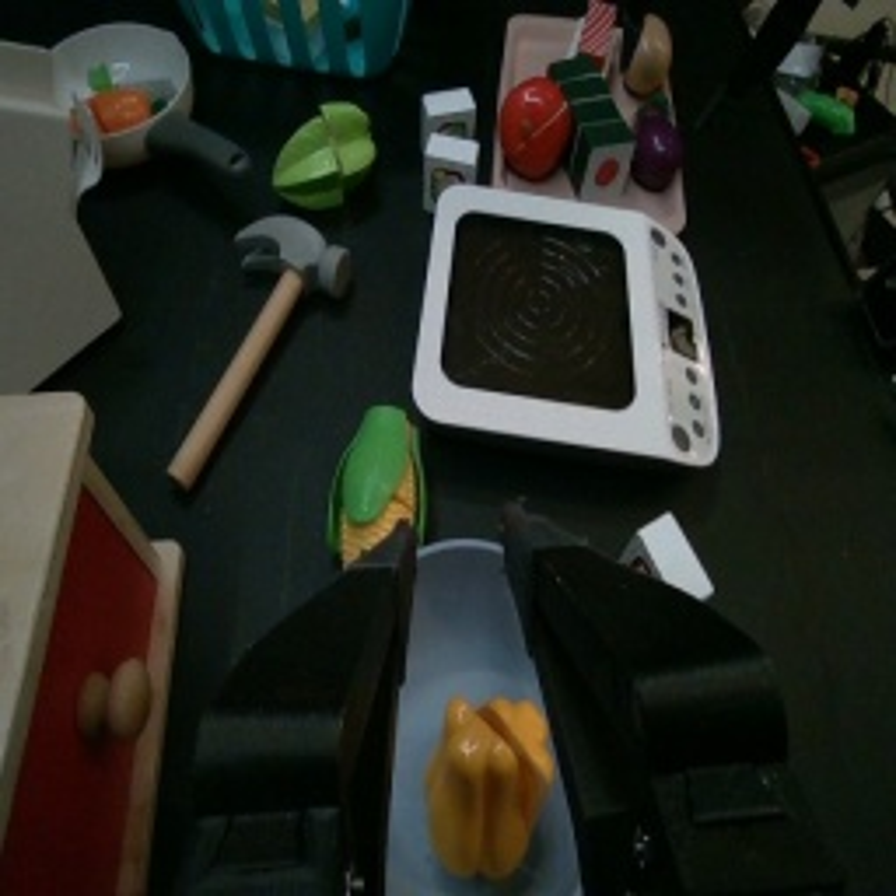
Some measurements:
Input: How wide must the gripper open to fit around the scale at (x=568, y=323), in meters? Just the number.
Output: 0.16
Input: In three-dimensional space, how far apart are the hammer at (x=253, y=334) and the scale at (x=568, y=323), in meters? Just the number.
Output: 0.18
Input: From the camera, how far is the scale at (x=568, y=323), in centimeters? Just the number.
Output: 31
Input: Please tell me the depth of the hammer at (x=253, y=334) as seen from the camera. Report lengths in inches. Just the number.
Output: 13
